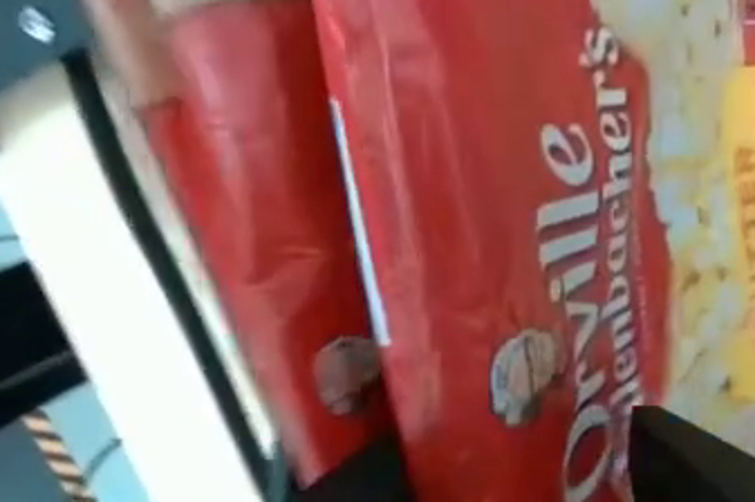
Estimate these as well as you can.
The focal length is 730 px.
Measured at the fingertips, my distance to the top bag at (700, 171) is 6 cm.
